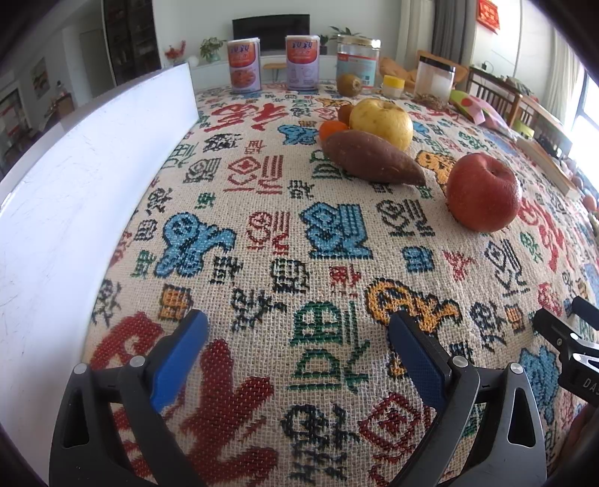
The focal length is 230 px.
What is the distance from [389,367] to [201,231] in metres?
0.14

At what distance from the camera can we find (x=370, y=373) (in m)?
0.10

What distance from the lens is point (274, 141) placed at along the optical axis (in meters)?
0.23

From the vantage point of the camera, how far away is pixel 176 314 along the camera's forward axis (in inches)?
4.54

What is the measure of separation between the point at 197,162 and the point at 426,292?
0.23 meters

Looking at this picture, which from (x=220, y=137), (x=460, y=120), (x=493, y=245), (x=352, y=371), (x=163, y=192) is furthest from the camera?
(x=460, y=120)

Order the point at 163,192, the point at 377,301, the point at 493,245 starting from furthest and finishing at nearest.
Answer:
the point at 163,192, the point at 493,245, the point at 377,301

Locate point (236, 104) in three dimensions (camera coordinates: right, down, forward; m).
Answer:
(-0.102, -0.244, 0.330)

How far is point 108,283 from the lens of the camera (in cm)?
12.5

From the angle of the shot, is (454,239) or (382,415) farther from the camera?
(454,239)

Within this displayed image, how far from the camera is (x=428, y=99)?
1.181 ft

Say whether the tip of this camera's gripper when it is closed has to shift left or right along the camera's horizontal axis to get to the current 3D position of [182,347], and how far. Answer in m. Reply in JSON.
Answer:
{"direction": "left", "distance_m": 0.047}

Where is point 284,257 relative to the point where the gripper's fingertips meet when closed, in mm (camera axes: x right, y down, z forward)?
(-7, -29, 9)

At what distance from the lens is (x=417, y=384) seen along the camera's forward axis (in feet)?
0.24

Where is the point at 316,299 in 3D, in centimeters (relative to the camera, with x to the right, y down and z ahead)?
(1.1, 2.8, 12.3)

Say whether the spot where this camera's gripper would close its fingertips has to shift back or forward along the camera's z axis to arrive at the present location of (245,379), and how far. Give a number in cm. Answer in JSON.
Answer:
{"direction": "back", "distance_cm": 3.5}

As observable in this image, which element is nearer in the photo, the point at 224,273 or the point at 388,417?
the point at 388,417

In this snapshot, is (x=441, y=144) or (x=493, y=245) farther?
(x=441, y=144)

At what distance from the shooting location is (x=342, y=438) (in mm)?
77

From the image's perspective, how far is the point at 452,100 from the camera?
0.38 m

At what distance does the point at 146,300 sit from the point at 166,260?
3.1cm

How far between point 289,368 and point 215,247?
8.9 centimetres

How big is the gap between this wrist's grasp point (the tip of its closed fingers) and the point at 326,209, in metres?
0.07

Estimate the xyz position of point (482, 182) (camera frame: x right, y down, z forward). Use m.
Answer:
(0.131, -0.046, 0.119)

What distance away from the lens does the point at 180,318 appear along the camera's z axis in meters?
0.11

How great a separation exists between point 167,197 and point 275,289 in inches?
5.29

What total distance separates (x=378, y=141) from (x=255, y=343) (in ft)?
0.55
